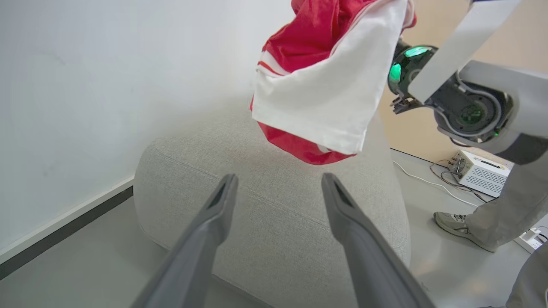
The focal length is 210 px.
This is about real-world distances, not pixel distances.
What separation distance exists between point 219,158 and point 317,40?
0.265 metres

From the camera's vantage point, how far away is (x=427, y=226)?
87.7 cm

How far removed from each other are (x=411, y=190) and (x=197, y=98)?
1.152m

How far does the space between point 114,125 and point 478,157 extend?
6.196 feet

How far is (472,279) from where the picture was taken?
679mm

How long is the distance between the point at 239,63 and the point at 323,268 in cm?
93.5

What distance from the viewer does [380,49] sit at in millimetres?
146

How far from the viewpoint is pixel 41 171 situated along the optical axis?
0.421 metres

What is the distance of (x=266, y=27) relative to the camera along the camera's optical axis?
1.059 m

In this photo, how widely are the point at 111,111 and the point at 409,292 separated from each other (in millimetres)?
671

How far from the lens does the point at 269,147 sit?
1.403 feet

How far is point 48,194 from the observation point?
449 millimetres

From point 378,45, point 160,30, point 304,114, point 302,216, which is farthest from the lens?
point 160,30

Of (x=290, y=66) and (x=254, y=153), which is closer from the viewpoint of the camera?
(x=290, y=66)

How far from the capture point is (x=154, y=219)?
420 mm

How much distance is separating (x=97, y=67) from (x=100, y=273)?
0.479 m

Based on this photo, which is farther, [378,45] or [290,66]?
[290,66]

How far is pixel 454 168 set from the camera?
1361 millimetres

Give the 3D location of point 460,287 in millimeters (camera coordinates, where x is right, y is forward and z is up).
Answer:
(610, 646, -410)

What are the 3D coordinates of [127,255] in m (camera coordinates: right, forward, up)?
(-0.377, 0.524, -0.240)

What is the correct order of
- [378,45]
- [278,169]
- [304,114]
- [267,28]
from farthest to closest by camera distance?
[267,28]
[278,169]
[304,114]
[378,45]

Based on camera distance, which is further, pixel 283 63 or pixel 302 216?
pixel 302 216

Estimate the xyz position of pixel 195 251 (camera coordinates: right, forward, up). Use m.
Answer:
(-0.025, 0.065, -0.028)
